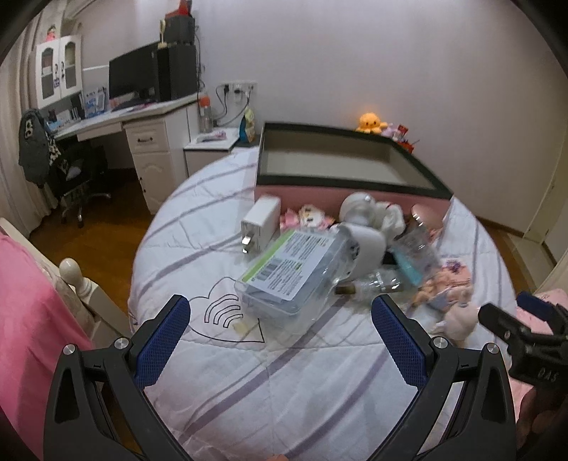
<question>How distant is the shallow pink box at <301, 187> from the point at <333, 97>?
A: 130 cm B: 61 cm</question>
<answer>A</answer>
<question>If I'm looking through this camera, how far away is the shallow pink box at <301, 187>?
A: 41 cm B: 23 cm</question>
<answer>B</answer>
<question>So how far is the point at <273, 171> from the point at <134, 126>?
A: 273 cm B: 106 cm C: 66 cm D: 170 cm</question>
<answer>B</answer>
<question>Judging from the image, how far is the point at <348, 385> from the point at <348, 71>?
A: 291 cm B: 150 cm C: 562 cm</question>
<answer>B</answer>
<question>Depth estimate for the point at <348, 71>, please.
A: 104 cm B: 60 cm C: 181 cm</question>
<answer>A</answer>
